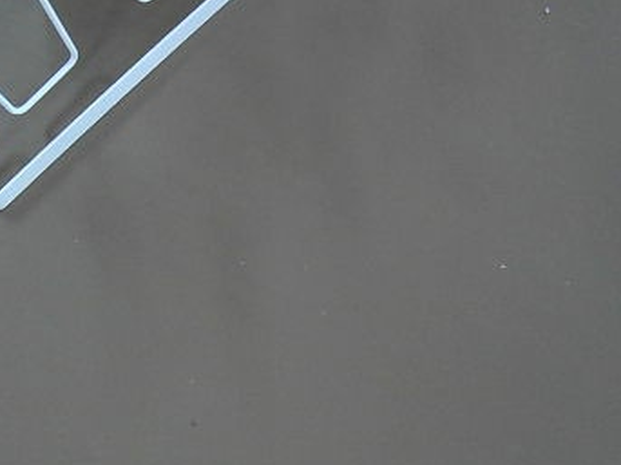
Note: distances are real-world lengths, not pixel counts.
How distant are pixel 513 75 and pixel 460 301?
0.117 m

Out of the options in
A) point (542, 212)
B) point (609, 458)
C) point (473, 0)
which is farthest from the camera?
point (473, 0)

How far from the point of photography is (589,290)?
15.59 inches

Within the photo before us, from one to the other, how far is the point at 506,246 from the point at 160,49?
20.1 centimetres

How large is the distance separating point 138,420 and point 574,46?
28.2 centimetres

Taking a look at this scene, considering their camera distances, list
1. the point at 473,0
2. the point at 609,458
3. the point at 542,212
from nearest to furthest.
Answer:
the point at 609,458 → the point at 542,212 → the point at 473,0

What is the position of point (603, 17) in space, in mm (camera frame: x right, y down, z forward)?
(146, -107, 425)

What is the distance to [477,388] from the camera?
0.390 meters

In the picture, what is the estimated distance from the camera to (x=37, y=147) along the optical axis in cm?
43.3

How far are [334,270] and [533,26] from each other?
15.9cm

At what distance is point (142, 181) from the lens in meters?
0.425

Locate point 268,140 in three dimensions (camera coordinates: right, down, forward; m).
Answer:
(-0.021, -0.046, 0.425)

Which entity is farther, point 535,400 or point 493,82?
point 493,82

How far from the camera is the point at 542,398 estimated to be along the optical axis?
38.7cm

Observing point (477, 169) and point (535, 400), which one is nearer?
point (535, 400)

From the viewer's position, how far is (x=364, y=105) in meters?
0.425

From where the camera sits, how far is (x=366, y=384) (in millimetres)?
394

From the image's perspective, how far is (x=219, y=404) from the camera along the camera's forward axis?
1.305 feet

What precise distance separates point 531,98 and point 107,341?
0.240 meters

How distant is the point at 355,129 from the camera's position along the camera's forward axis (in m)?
0.422

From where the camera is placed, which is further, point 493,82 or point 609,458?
point 493,82

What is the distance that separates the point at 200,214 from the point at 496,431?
176 millimetres

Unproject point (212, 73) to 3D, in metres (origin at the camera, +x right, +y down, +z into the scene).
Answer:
(-0.050, -0.082, 0.435)
